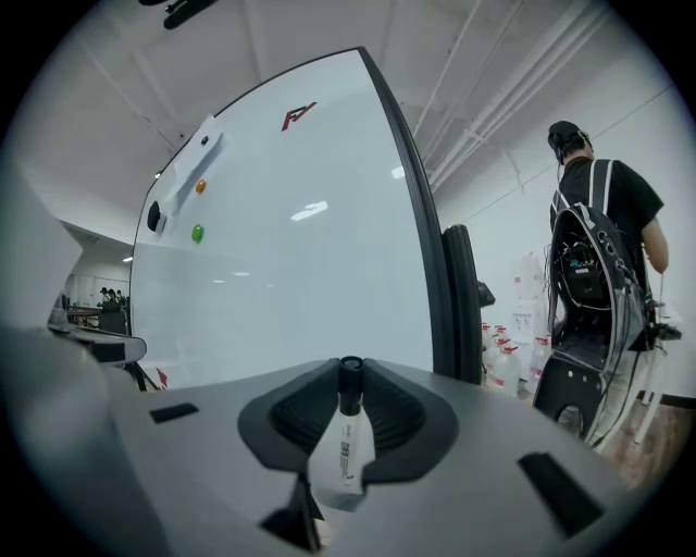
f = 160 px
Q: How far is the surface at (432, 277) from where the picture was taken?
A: 5.2 inches
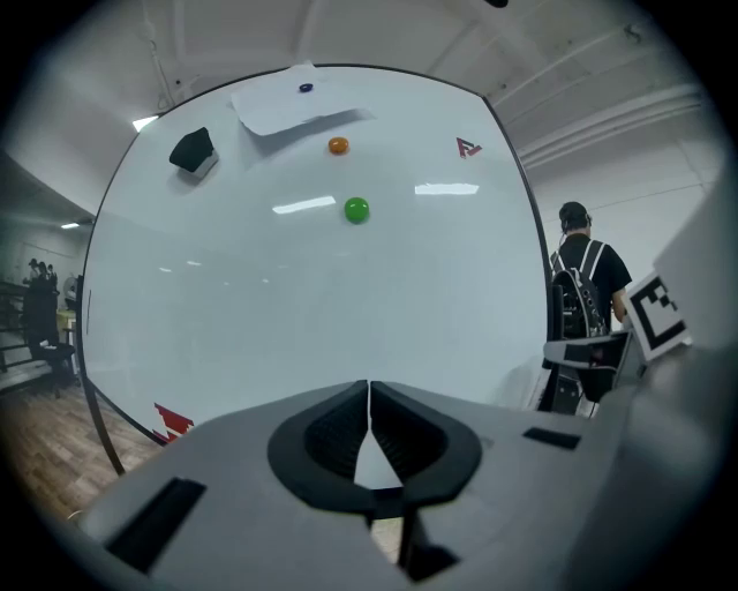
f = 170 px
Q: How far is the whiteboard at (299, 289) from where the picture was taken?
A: 7.7 inches
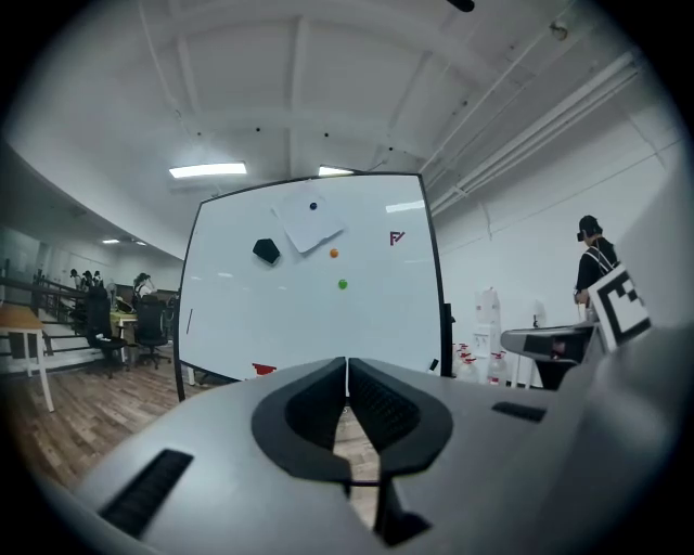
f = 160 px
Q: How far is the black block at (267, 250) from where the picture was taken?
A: 23.4 inches
